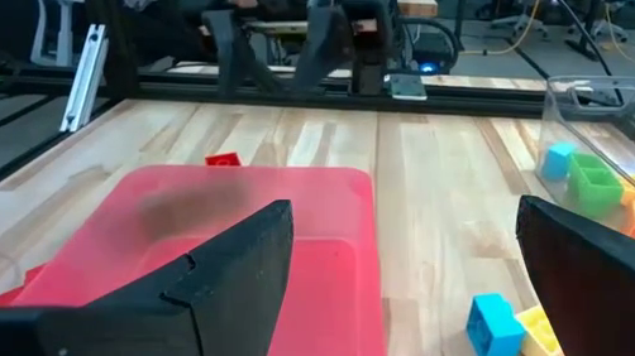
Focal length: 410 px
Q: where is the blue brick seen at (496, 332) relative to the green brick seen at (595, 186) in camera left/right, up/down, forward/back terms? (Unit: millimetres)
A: left 123; down 77; back 119
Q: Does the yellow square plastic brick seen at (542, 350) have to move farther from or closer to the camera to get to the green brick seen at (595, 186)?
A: farther
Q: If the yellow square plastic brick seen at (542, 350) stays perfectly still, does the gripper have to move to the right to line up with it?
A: Yes.
